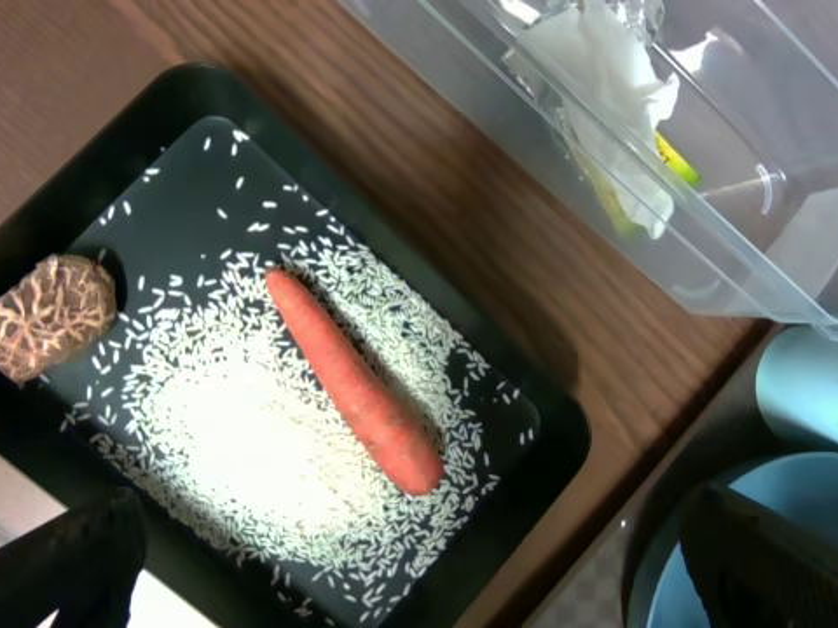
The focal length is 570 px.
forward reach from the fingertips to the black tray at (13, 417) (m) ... 0.143
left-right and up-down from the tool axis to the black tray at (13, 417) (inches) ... 7.4 left and 3.4 down
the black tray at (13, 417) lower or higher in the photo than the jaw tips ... higher
